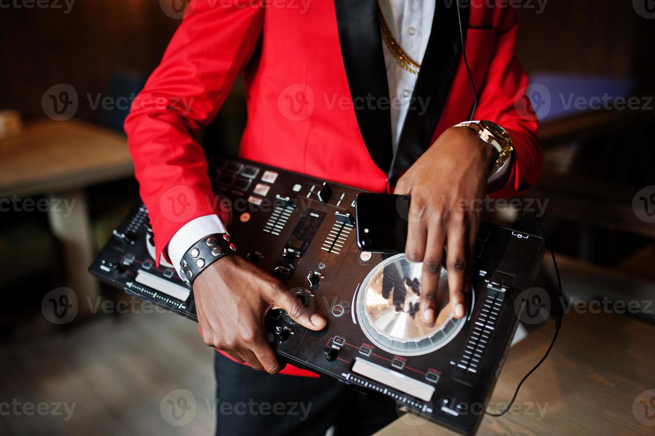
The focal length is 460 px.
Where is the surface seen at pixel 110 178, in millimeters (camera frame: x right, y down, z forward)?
(-953, -173, 2018)

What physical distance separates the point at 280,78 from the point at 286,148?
124mm

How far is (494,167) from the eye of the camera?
65 centimetres

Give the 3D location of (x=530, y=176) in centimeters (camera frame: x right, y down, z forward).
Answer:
(32, -7, 73)

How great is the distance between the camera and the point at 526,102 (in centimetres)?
82

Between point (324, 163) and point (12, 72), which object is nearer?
point (324, 163)

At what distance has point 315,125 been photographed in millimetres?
804

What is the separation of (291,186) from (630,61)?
13.4 ft

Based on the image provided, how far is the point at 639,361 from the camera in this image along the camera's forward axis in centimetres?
87

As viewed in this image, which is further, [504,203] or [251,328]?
[504,203]

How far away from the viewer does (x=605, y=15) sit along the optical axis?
3.79m

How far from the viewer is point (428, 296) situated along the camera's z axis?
0.56m

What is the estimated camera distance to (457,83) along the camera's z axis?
2.52ft

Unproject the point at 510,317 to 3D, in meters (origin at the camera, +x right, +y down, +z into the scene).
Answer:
(0.22, 0.12, 0.55)

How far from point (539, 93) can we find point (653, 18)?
0.93 m

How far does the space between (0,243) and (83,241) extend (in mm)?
324

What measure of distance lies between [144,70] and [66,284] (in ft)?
8.26

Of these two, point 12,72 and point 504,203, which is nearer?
point 504,203

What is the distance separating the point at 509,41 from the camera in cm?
81

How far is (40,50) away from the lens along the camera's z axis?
3.31m

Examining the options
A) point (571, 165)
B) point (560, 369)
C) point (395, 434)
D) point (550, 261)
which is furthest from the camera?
point (571, 165)

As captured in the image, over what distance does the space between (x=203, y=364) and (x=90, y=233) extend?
0.81 metres

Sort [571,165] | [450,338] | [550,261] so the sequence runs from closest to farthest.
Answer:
[450,338], [550,261], [571,165]
